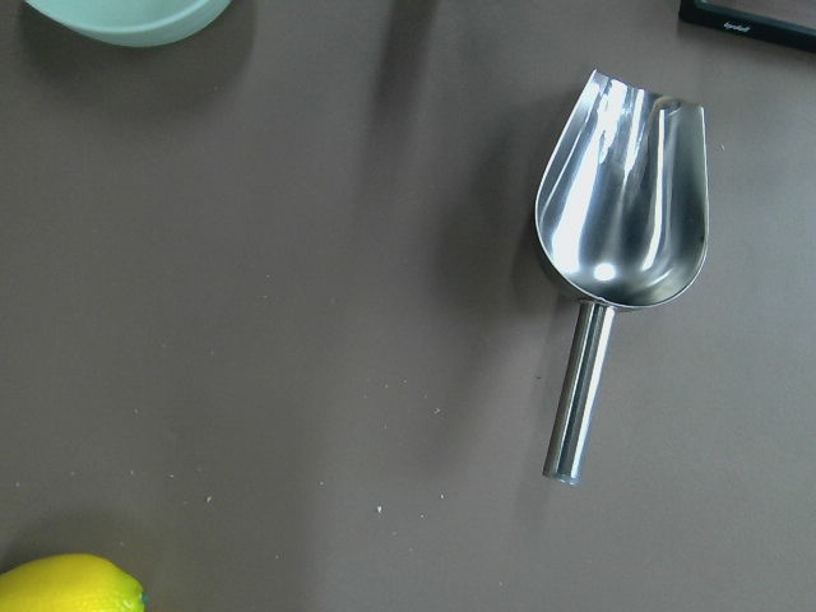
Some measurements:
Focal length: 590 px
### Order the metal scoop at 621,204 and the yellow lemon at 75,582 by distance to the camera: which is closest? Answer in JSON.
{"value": "yellow lemon"}

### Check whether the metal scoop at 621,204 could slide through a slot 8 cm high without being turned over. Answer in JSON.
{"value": true}

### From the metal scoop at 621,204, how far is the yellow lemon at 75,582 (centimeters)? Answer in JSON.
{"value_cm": 34.9}

